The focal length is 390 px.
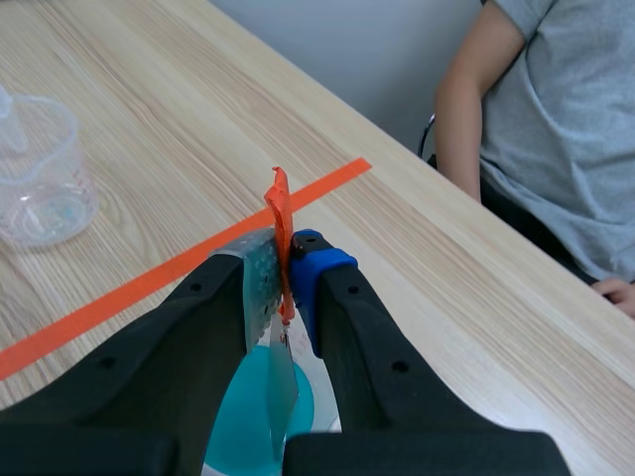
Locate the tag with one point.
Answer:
(280, 223)

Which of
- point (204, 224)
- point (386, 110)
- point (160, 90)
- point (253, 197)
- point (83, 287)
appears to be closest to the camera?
point (83, 287)

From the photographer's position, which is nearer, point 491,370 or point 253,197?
point 491,370

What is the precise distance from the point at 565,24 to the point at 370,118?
48.3 centimetres

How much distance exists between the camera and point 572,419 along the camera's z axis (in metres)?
0.303

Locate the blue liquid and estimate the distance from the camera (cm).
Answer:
(248, 422), 23.9 cm

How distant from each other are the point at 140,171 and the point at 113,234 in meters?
0.079

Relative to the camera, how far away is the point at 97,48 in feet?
1.606

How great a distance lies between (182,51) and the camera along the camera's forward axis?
51.9 centimetres

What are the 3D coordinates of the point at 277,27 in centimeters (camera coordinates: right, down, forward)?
(-9.6, -44.0, 81.1)

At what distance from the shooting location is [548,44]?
0.593 meters

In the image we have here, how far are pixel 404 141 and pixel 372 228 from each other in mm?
724

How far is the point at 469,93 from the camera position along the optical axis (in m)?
0.659

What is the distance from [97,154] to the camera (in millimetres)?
383

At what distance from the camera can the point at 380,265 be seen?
1.189 feet

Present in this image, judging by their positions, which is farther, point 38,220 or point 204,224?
point 204,224

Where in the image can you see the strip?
(278, 386)

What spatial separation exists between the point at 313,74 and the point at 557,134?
21.14 inches

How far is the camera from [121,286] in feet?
1.000

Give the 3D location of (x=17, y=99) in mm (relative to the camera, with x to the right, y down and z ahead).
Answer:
(-231, -103, 290)
